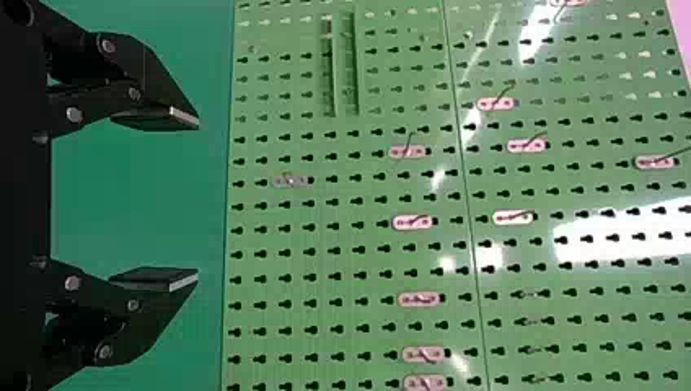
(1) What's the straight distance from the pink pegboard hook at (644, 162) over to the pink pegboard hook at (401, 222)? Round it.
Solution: As the crow flies, the pink pegboard hook at (644, 162) to the pink pegboard hook at (401, 222) is 53 centimetres.
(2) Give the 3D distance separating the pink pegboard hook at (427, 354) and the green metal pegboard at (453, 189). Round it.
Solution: The vector from the pink pegboard hook at (427, 354) to the green metal pegboard at (453, 189) has a length of 33 centimetres.
